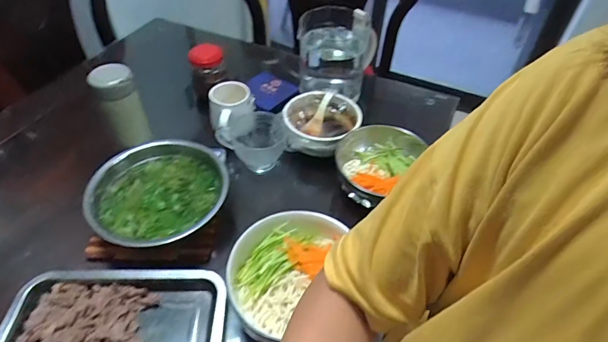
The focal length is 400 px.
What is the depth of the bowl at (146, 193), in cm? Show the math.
Endpoints: (82, 194), (227, 194)
Real span ≈ 24.3 cm
Span in the image = 227 - 82 = 145 px
Distance from the camera = focal length * real span / span in the image = 400 * 24.3 / 145 = 67.0 cm
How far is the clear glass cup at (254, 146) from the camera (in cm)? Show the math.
Endpoints: (259, 111), (259, 174)
Real span ≈ 12.6 cm
Span in the image = 174 - 111 = 63 px
Distance from the camera = focal length * real span / span in the image = 400 * 12.6 / 63 = 80.0 cm
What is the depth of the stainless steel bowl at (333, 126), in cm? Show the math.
Endpoints: (283, 121), (362, 121)
Real span ≈ 16.2 cm
Span in the image = 362 - 283 = 79 px
Distance from the camera = focal length * real span / span in the image = 400 * 16.2 / 79 = 82.0 cm
